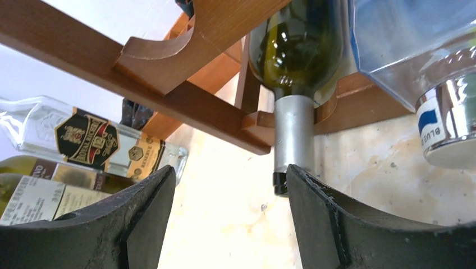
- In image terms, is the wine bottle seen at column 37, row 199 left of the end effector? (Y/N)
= Y.
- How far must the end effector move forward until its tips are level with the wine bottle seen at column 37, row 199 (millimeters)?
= 47
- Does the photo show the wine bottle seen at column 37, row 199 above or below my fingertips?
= Below.
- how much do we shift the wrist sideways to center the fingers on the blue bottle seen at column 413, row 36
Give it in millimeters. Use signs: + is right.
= +67
